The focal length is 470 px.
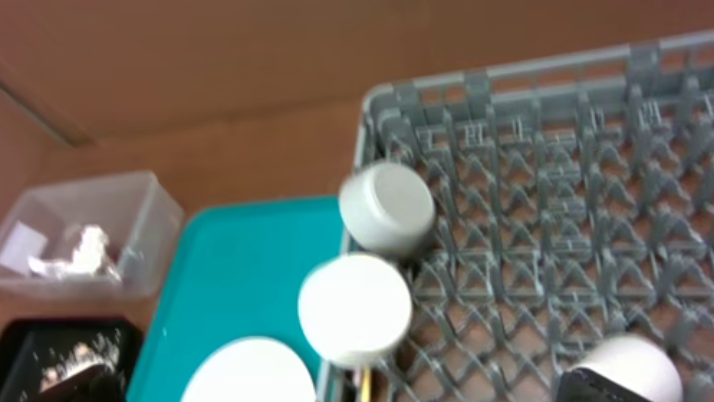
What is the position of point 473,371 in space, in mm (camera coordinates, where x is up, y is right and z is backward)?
(-184, 125, -500)

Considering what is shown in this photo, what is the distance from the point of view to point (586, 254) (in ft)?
1.727

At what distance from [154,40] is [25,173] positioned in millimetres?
506

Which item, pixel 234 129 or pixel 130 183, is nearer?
pixel 130 183

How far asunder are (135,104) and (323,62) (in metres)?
0.422

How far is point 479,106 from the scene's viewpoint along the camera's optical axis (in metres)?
0.652

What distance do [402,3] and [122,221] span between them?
60.8 centimetres

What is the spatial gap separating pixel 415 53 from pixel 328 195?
260 millimetres

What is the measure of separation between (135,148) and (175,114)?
12.3cm

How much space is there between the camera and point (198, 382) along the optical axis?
1.906ft

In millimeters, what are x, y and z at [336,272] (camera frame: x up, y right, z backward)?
(-71, -20, -460)

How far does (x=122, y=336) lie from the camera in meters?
0.661

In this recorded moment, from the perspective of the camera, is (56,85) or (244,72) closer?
(244,72)

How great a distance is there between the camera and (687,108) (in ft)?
1.799

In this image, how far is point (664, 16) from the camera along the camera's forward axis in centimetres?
64.0

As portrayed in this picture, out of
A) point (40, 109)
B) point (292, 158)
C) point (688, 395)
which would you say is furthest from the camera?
point (40, 109)

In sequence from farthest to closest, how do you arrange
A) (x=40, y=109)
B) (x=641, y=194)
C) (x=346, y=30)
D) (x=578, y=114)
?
(x=40, y=109)
(x=346, y=30)
(x=578, y=114)
(x=641, y=194)

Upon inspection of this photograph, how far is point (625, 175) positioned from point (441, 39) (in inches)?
12.65

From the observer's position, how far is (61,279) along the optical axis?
677 mm

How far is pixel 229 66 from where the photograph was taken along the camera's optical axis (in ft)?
2.653

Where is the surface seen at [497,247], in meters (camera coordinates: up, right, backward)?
(-0.055, 0.165, -0.553)

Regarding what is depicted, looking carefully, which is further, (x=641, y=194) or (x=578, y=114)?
(x=578, y=114)

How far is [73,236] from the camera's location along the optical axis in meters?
0.860
